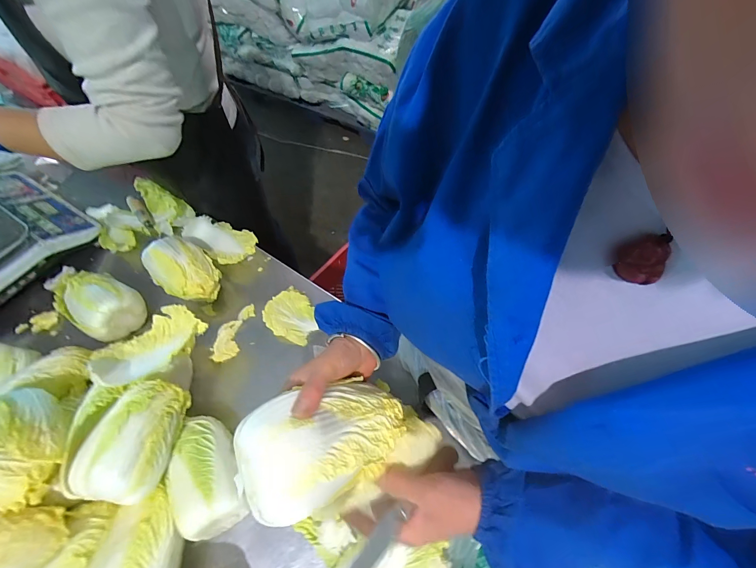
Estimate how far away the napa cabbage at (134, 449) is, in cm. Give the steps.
Endpoints: (171, 382), (94, 500)
Physical span ≈ 18.5 cm
Apparent span = √((171 - 94)² + (500 - 382)²) = 141 px
Focal length ≈ 340 px
Distance from the camera = focal length × physical span / apparent span = 340 × 18.5 / 141 = 44.6 cm
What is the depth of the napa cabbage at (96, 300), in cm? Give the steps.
Endpoints: (49, 280), (138, 330)
Physical span ≈ 18.7 cm
Apparent span = √((138 - 49)² + (330 - 280)²) = 102 px
Distance from the camera = focal length × physical span / apparent span = 340 × 18.7 / 102 = 62.3 cm
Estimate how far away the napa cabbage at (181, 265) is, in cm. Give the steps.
Endpoints: (141, 254), (220, 285)
Physical span ≈ 16.2 cm
Apparent span = √((220 - 141)² + (285 - 254)²) = 85 px
Distance from the camera = focal length × physical span / apparent span = 340 × 16.2 / 85 = 64.8 cm
